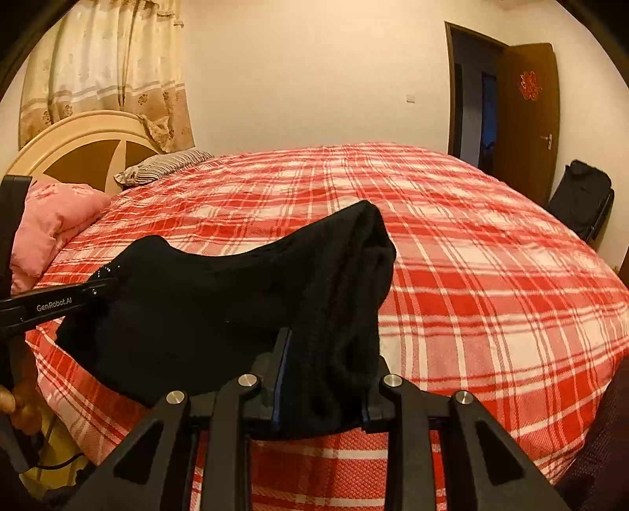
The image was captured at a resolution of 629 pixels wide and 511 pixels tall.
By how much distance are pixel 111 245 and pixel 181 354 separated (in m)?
0.501

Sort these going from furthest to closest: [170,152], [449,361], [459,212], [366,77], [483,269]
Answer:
[366,77] → [170,152] → [459,212] → [483,269] → [449,361]

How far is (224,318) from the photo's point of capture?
14.5 centimetres

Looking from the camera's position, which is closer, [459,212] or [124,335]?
[124,335]

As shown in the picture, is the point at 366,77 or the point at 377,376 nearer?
the point at 377,376

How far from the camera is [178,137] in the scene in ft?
4.684

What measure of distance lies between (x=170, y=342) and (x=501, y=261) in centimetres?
41.1

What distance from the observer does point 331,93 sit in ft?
5.878

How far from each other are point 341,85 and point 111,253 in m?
2.258

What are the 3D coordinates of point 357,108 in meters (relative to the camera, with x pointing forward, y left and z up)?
(1.869, -0.374, 1.514)

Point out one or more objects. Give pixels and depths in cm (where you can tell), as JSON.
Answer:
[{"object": "striped pillow", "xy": [165, 165], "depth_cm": 108.5}, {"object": "pink quilt", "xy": [51, 224]}, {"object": "round headboard", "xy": [79, 153]}, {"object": "dark bag", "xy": [581, 196]}, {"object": "brown door", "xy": [528, 117]}, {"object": "pants", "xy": [220, 307], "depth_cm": 14.9}]

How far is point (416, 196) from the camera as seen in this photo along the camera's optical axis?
50.3 cm

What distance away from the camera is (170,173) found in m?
1.090

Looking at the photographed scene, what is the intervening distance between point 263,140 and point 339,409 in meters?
2.380

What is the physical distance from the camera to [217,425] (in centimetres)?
5.4

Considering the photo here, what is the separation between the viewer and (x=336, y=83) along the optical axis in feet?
5.709

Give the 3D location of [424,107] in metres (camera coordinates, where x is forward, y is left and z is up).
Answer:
(1.813, -1.058, 1.602)

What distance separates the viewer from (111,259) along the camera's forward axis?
364mm
